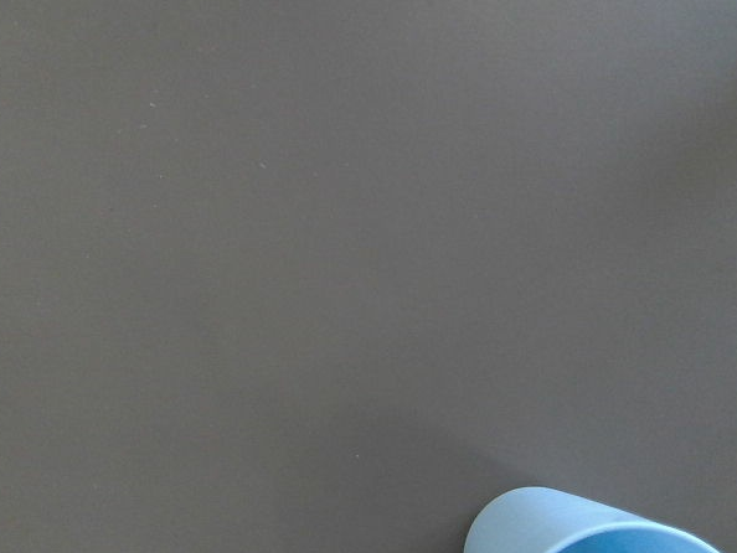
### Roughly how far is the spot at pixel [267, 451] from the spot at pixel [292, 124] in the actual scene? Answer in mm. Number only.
136

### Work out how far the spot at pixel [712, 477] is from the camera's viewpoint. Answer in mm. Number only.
236

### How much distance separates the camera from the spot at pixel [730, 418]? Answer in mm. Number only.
240

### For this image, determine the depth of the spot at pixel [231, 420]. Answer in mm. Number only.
230

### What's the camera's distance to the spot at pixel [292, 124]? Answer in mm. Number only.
246

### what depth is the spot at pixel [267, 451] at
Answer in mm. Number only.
229

